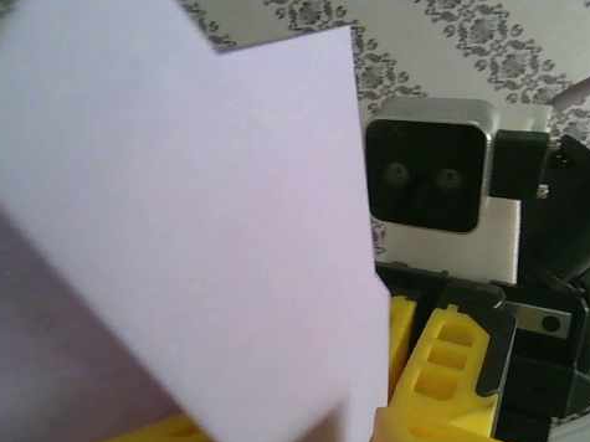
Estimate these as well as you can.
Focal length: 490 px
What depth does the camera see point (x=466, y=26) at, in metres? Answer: about 0.632 metres
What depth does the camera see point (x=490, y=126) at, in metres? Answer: about 0.156 metres
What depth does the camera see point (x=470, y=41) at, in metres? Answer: about 0.635 metres
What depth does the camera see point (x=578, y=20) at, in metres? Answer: about 0.605 metres
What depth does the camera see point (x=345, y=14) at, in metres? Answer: about 0.659 metres
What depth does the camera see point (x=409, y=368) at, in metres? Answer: about 0.138 metres
